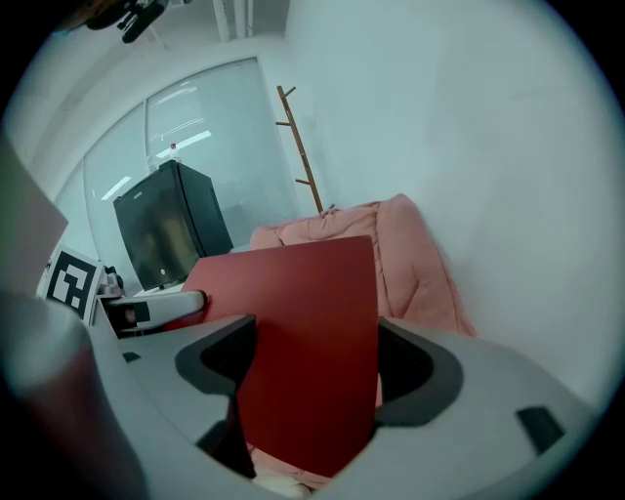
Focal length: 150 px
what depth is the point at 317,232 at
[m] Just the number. 0.516
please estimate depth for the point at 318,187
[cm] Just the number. 108.9
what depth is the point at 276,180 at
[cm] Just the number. 99.4
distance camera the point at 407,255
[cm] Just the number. 37.6
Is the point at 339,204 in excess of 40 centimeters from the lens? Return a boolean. True
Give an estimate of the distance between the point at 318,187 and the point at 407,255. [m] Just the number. 0.891
